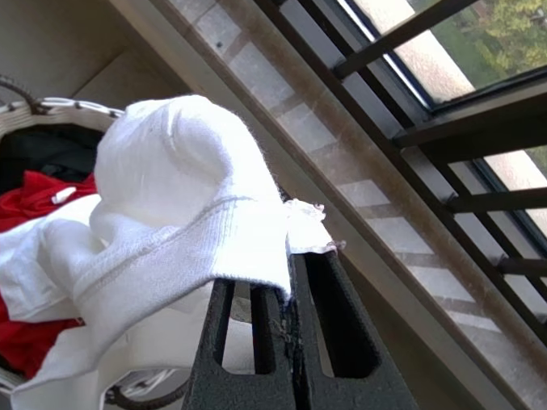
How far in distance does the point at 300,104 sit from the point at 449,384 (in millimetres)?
778

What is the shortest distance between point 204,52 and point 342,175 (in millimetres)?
282

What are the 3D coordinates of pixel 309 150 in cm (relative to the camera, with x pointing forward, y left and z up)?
(81.2, -5.1, 8.1)

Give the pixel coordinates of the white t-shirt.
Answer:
(162, 209)

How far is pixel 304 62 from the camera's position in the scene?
0.792 m

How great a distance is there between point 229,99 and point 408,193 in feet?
1.055

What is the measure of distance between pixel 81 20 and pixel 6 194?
506 millimetres

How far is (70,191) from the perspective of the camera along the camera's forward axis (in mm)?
605

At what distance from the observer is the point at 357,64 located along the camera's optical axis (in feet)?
2.278

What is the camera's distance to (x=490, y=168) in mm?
796

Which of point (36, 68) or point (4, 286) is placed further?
point (36, 68)

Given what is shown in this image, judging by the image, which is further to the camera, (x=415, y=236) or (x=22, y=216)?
(x=415, y=236)

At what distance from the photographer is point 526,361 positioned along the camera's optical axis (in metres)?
0.917

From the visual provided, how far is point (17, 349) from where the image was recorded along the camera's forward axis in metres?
0.580

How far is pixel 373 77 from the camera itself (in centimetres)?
75.8

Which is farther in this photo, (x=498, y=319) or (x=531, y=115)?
(x=498, y=319)

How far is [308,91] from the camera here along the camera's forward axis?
0.808 m

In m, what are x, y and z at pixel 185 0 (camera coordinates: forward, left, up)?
(0.765, 0.130, 0.295)

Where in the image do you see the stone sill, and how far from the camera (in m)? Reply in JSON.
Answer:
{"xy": [356, 209], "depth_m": 0.834}
